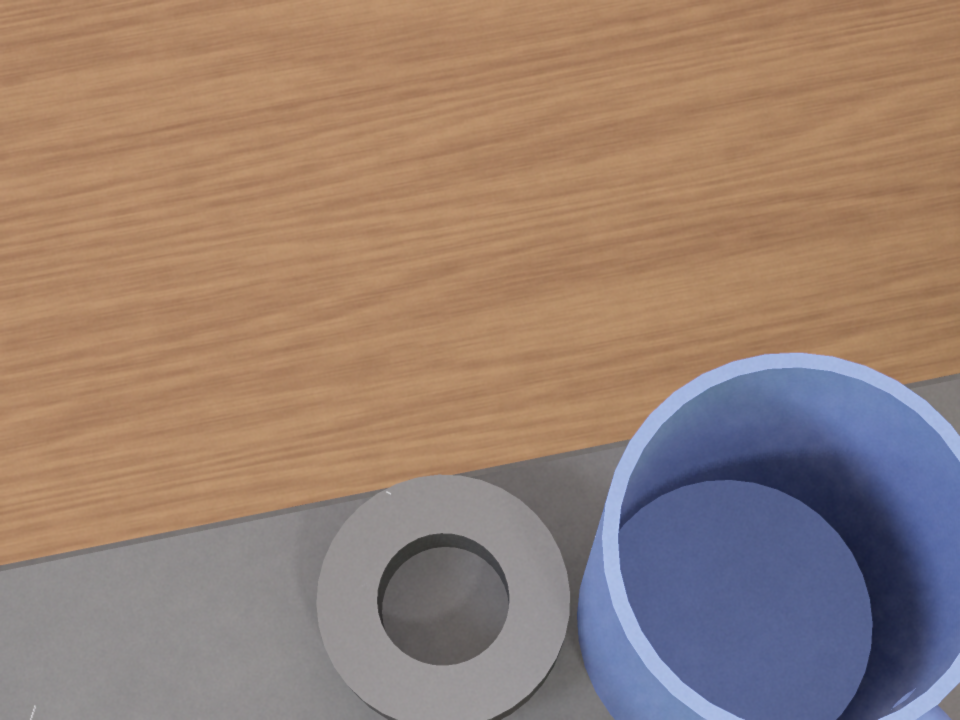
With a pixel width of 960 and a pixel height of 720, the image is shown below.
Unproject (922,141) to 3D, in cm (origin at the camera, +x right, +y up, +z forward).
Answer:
(34.2, 16.9, 130.4)

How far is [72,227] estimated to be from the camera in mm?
1291

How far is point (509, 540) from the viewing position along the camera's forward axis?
16.19 inches

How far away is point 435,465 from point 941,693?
92.9 cm

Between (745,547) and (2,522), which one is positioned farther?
(2,522)

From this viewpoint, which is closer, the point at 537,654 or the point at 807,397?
the point at 807,397

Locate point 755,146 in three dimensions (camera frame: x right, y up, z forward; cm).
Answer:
(21.3, 16.5, 130.4)

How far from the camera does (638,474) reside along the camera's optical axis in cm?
35.9

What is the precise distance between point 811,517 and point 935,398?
48 mm

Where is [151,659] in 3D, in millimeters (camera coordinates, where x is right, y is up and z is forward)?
(-82, -75, 423)

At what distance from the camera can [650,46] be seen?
1.329 metres

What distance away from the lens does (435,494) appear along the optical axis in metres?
0.415

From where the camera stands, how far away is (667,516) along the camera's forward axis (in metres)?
0.428

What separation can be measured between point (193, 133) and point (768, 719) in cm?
98.2

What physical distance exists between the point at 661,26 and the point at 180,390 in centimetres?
47.1

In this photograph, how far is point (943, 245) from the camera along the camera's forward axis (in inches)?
50.38

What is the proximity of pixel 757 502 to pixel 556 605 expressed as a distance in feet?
0.200

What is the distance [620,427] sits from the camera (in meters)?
1.242

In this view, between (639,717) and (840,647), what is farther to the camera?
(840,647)

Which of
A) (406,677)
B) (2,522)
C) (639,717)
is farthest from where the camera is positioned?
(2,522)

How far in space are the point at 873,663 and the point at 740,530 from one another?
0.151 ft

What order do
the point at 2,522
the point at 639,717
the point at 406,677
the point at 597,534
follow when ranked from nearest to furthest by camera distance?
the point at 597,534 → the point at 639,717 → the point at 406,677 → the point at 2,522

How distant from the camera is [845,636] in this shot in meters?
0.419
